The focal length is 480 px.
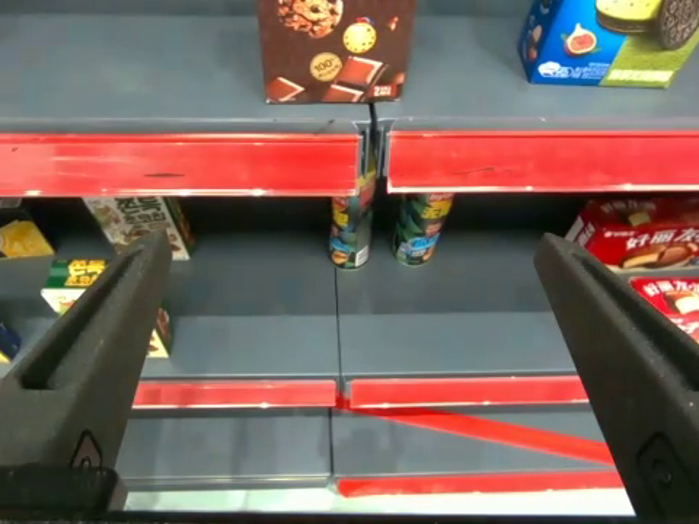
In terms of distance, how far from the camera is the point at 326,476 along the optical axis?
846 mm

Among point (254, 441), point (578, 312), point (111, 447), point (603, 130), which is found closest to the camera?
point (111, 447)

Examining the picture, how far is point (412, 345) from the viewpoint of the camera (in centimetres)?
62.9

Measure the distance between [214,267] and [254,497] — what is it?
51.6cm

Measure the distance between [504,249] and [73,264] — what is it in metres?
0.568

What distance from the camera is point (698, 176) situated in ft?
1.142

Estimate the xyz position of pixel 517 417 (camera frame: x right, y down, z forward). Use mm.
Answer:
(311, 286, 904)

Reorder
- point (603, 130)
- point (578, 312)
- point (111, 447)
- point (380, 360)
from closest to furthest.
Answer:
point (111, 447) < point (578, 312) < point (603, 130) < point (380, 360)

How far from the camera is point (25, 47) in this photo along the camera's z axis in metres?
0.336

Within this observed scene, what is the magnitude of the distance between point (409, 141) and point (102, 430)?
0.897 feet

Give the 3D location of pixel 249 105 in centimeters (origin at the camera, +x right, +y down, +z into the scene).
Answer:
(-6.5, -10.3, 31.3)

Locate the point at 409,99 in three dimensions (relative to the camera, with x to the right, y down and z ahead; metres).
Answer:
(0.042, -0.111, 0.331)

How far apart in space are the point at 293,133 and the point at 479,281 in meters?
0.450

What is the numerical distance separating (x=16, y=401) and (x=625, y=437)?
0.105 meters

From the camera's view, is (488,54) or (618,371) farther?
(488,54)

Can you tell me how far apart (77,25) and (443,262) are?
1.704 feet

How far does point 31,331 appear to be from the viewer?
623 mm

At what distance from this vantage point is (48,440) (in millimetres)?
66

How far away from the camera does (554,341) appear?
0.642 metres

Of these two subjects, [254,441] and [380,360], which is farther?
[254,441]

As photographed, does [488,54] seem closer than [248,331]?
Yes

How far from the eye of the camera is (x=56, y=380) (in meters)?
0.077

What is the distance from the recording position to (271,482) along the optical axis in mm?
853
